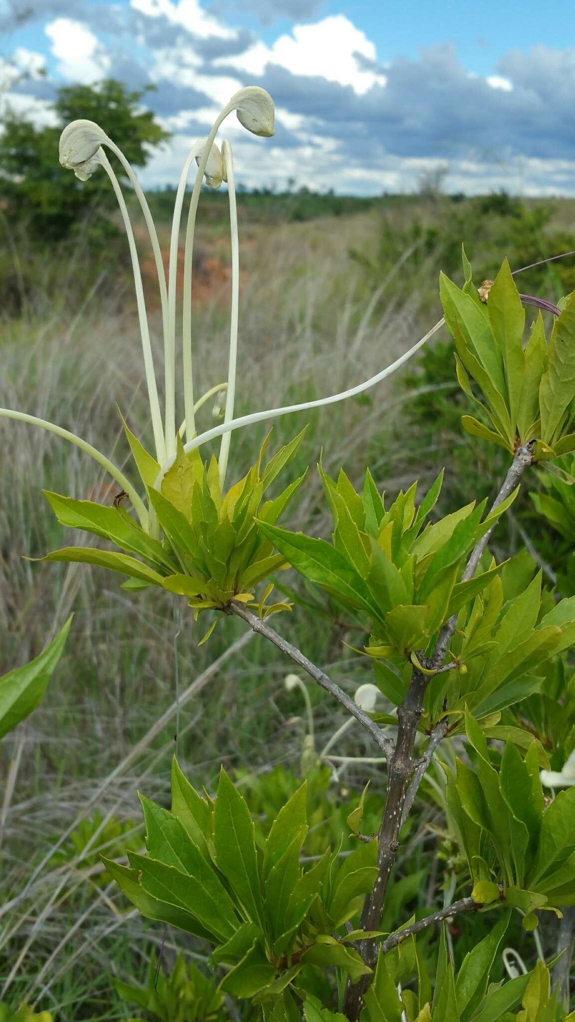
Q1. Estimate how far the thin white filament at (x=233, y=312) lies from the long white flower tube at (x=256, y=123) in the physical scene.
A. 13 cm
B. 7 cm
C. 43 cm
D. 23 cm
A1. B. 7 cm

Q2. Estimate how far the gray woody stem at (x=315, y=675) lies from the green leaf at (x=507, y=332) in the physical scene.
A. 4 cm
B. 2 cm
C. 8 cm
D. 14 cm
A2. D. 14 cm

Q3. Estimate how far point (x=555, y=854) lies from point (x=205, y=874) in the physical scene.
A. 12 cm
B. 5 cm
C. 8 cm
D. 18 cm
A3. A. 12 cm

